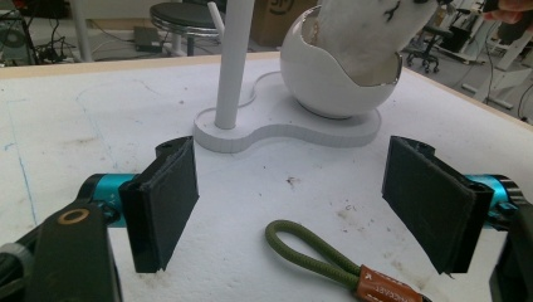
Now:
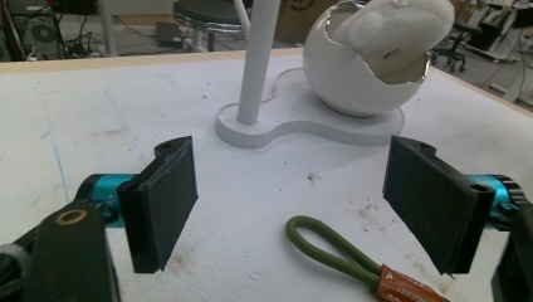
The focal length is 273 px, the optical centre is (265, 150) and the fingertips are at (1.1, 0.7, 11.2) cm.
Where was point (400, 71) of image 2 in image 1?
[373, 73]
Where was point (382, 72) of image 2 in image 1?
[357, 74]
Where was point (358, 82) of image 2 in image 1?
[334, 84]
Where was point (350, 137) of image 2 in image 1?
[328, 139]
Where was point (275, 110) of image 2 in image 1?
[254, 114]
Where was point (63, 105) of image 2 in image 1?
[30, 113]
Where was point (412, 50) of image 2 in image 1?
[384, 53]
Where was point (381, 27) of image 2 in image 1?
[353, 30]
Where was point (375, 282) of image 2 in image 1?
[354, 283]
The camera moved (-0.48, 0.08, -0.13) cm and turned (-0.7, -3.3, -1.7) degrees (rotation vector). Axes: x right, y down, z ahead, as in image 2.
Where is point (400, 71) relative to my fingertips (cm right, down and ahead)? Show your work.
In image 1: (373, 73)
Lens distortion: small
Without the rotation = (373, 73) rotated by (0.7, 3.3, 1.7) degrees = (394, 71)
Disparity in x = 394 - 400 = -6 px, too small to triangulate
Estimated depth ≈ 30.3 cm
Right of the camera ≈ 15.1 cm
Down from the camera ≈ -8.9 cm
Offset = (right, down, depth) - fingertips = (15.1, -8.9, 30.3) - (1.1, 0.7, 11.2) = (14.0, -9.6, 19.1) cm
Between the fingers? no
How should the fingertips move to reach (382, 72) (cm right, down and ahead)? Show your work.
In image 1: (357, 74)
Lens distortion: small
Without the rotation = (357, 74) rotated by (0.7, 3.3, 1.7) degrees = (378, 72)
Disparity in x = 378 - 382 = -4 px, too small to triangulate
Estimated depth ≈ 30.2 cm
Right of the camera ≈ 13.1 cm
Down from the camera ≈ -8.7 cm
Offset = (right, down, depth) - fingertips = (13.1, -8.7, 30.2) - (1.1, 0.7, 11.2) = (12.0, -9.4, 19.0) cm
Between the fingers? no
